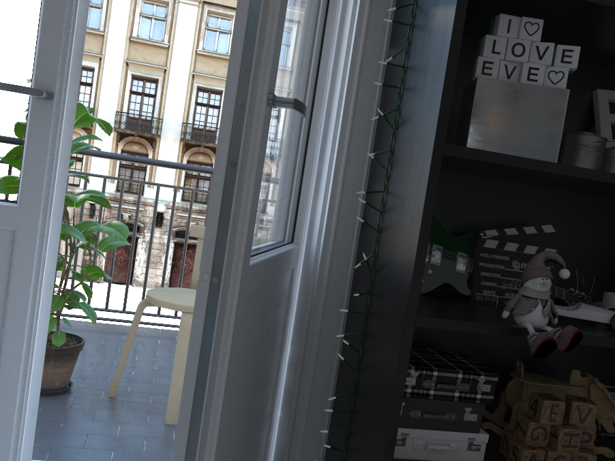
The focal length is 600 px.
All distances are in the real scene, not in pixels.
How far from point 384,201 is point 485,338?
470 mm

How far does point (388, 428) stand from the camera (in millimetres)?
1059

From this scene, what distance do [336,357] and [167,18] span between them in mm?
23343

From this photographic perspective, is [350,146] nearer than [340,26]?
Yes

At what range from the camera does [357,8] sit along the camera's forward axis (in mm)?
1361

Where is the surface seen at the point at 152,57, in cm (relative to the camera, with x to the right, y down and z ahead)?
(-583, -651, 2262)

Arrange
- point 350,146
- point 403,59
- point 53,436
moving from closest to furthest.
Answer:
point 403,59
point 350,146
point 53,436

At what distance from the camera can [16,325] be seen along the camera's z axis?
1.41m

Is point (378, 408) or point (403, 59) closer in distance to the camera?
point (378, 408)

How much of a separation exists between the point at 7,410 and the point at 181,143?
22348mm

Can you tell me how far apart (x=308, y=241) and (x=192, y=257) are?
74.1ft

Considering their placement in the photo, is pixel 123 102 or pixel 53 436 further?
pixel 123 102

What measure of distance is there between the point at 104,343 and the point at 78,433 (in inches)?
43.9

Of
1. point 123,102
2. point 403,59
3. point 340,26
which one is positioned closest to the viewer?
point 403,59

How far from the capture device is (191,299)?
245 cm

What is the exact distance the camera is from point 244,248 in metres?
0.92

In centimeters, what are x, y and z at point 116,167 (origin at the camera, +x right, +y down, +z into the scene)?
(-718, -236, 2268)

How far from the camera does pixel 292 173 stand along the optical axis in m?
1.32

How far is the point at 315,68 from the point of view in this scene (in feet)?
4.59

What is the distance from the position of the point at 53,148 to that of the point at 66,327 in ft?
7.19

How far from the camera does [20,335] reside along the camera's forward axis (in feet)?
4.63

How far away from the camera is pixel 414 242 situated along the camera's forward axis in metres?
1.05

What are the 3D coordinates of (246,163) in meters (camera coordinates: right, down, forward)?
(-0.09, -0.10, 0.94)
